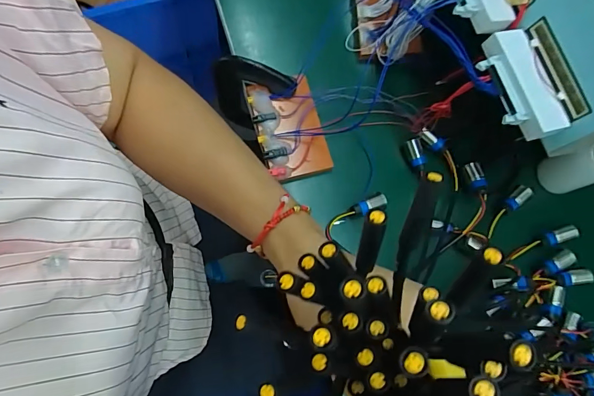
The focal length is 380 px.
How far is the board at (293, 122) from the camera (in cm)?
43.5
